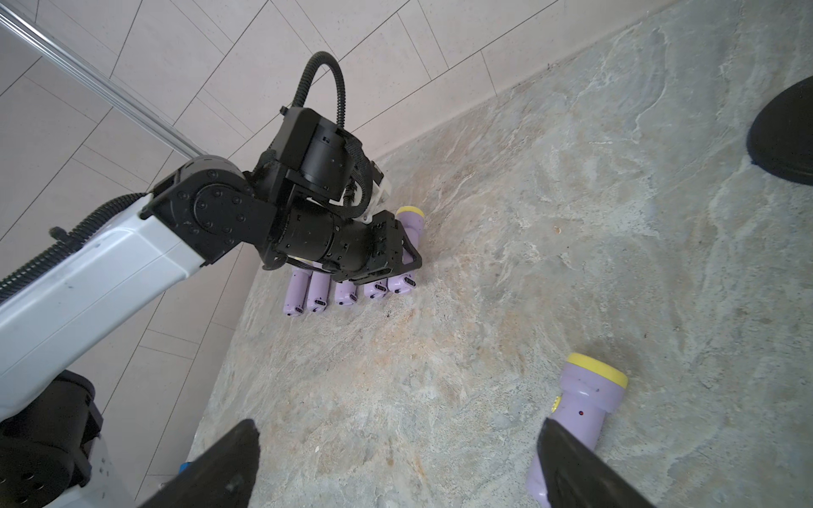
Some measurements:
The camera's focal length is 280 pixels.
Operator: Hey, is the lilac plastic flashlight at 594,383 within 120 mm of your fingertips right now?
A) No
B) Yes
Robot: A) No
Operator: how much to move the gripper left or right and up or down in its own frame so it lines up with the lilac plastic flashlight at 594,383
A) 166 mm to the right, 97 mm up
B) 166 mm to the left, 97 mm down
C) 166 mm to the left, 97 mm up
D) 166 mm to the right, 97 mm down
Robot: D) 166 mm to the right, 97 mm down
